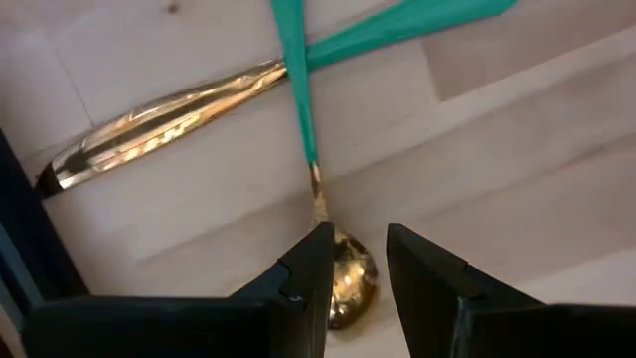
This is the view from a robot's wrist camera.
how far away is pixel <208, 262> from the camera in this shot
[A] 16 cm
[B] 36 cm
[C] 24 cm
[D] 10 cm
[A]

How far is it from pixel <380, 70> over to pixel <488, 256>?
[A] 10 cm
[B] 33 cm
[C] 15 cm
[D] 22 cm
[A]

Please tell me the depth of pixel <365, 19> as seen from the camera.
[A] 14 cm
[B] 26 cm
[A]

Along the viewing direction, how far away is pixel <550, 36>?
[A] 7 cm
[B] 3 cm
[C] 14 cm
[C]

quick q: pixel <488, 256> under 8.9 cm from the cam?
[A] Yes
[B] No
[B]

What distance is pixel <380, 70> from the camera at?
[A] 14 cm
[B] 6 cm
[A]

